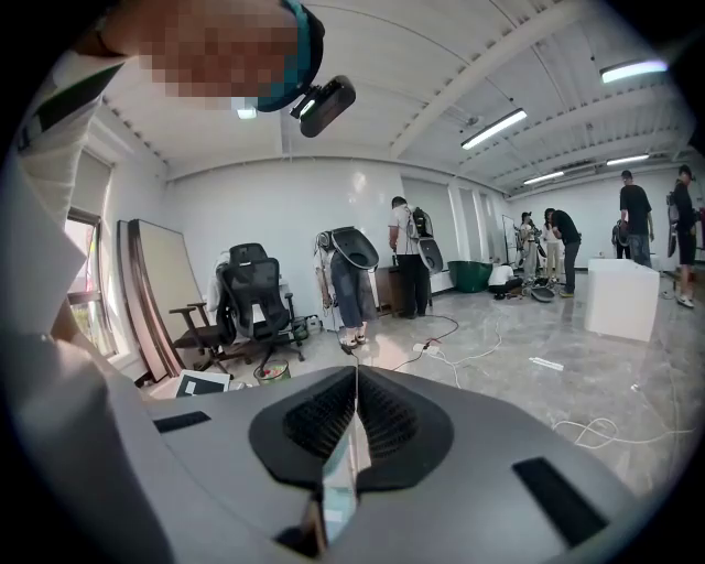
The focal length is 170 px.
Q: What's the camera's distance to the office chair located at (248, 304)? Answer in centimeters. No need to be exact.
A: Depth: 128 centimeters.
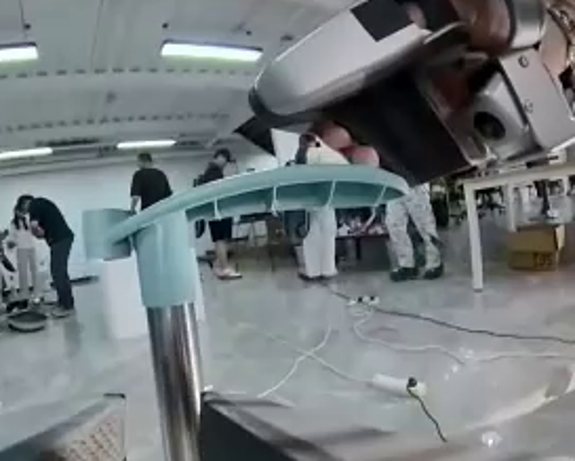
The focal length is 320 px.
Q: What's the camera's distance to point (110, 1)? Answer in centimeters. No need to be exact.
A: Depth: 223 centimeters.
